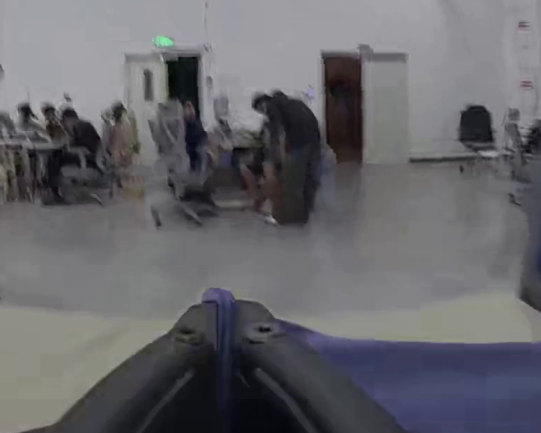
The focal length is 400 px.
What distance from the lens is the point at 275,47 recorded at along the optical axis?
6.548 m

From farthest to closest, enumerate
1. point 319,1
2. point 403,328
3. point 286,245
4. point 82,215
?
point 319,1 → point 82,215 → point 286,245 → point 403,328

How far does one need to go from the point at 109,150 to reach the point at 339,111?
4264mm

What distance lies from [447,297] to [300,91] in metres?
5.255

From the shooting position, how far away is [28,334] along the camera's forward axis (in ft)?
3.451

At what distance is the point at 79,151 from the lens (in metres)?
4.197

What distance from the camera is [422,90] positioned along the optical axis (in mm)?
7061

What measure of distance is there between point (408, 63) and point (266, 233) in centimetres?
510.2

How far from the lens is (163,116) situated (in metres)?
3.572

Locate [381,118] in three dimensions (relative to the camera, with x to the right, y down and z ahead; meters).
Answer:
(2.115, -1.768, 7.139)

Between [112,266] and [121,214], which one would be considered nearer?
[112,266]

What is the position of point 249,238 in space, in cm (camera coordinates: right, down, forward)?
(-18.6, 20.1, 356.0)

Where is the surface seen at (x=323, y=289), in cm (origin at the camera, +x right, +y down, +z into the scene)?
(34.7, 48.1, 260.5)

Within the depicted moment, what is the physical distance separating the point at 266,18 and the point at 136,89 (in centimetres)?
267.4

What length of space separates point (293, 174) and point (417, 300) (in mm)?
1734

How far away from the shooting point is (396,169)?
694.4 cm

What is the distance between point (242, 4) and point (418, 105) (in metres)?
3.824

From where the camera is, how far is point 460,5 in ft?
21.774

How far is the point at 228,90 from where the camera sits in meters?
6.687

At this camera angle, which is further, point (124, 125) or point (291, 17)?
point (291, 17)

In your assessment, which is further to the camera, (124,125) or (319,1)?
(319,1)

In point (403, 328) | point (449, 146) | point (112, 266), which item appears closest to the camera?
point (403, 328)

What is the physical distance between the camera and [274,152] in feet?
12.037
